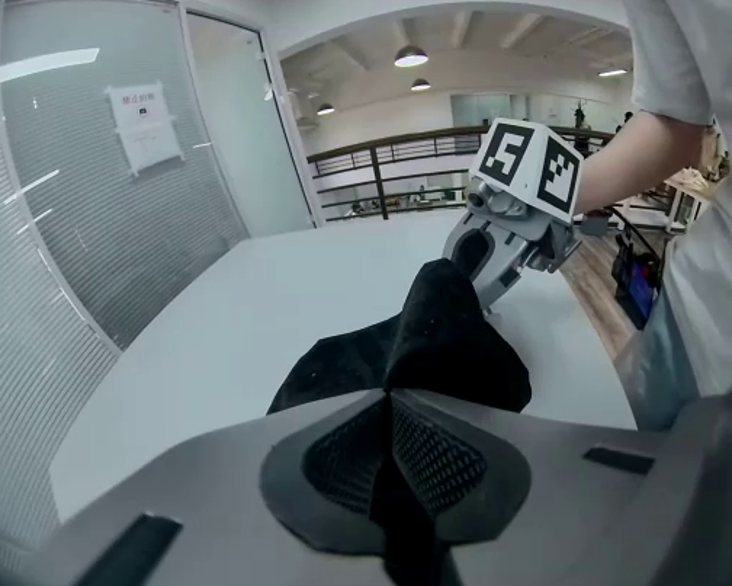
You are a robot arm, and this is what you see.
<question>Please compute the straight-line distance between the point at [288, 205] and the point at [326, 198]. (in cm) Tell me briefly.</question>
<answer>~71 cm</answer>
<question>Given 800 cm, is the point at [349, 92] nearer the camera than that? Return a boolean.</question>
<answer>True</answer>
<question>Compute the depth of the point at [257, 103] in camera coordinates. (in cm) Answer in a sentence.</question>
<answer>I'd say 135 cm.</answer>
